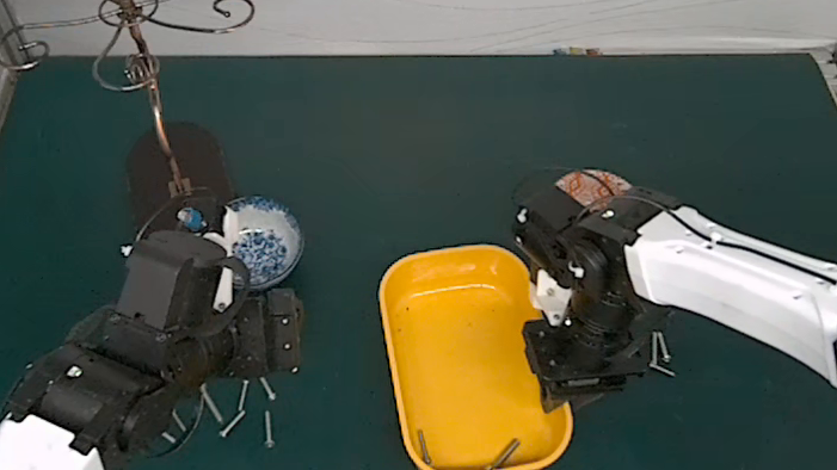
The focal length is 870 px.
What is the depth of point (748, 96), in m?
1.209
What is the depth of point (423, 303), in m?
0.970
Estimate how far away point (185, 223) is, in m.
0.699
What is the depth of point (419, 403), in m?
0.919
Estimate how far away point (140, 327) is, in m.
0.595
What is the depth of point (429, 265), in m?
0.946
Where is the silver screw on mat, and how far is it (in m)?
(241, 407), 0.906 m
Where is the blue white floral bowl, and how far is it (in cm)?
(268, 239), 102.7 cm
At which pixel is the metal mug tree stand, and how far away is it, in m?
(133, 8), 0.840 m
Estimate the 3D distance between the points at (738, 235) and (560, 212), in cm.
17.5
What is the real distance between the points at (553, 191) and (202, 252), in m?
0.318
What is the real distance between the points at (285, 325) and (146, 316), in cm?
15.5
